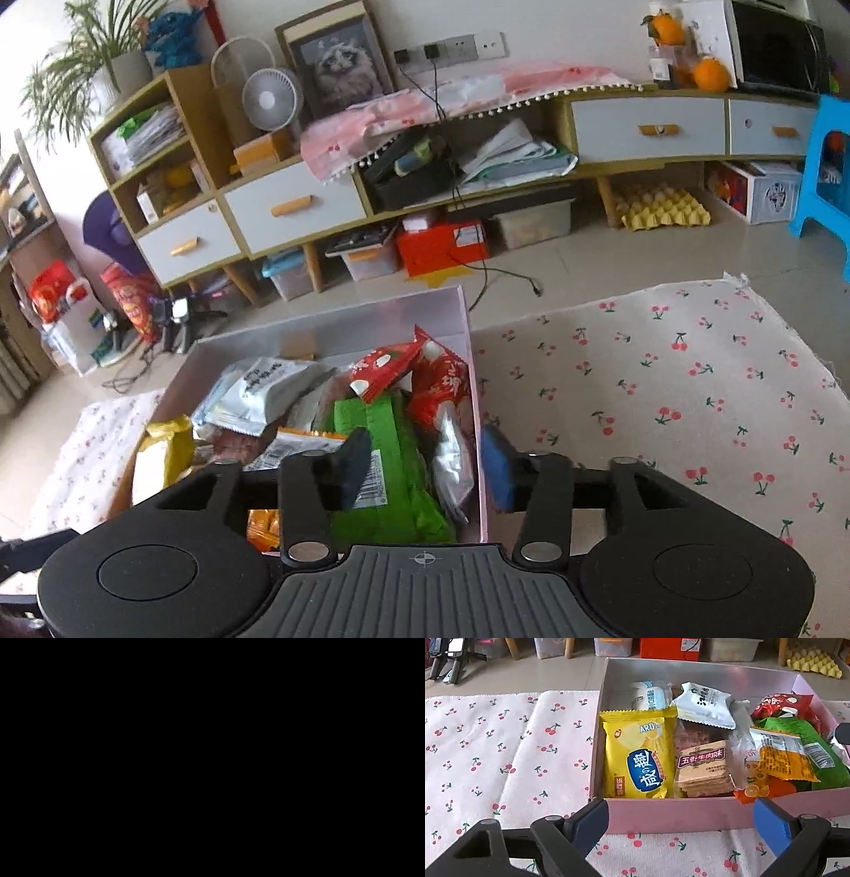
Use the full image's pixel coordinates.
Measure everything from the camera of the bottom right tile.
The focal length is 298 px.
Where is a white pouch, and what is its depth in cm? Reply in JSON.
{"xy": [703, 704], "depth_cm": 28.4}
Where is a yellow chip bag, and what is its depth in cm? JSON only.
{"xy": [638, 753], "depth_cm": 22.1}
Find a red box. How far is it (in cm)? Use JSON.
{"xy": [669, 643], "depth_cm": 106.0}
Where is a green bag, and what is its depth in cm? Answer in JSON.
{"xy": [815, 749], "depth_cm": 25.3}
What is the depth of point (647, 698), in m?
0.30
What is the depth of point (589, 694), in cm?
35.1
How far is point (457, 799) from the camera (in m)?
0.21
